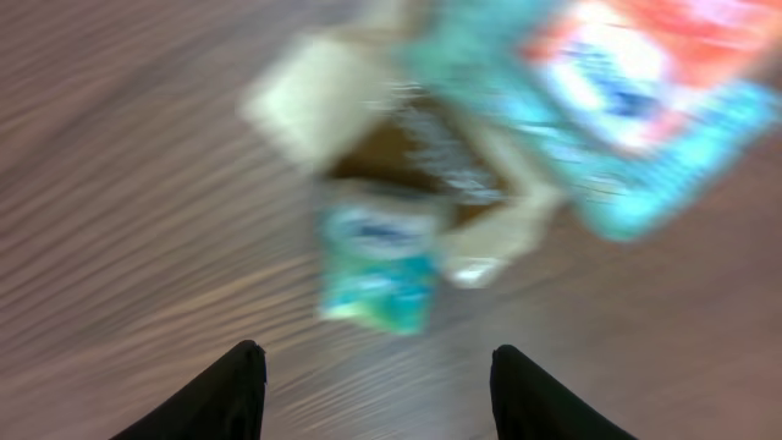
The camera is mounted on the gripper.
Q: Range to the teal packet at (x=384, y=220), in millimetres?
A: 170
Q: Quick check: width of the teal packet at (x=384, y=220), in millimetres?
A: 53
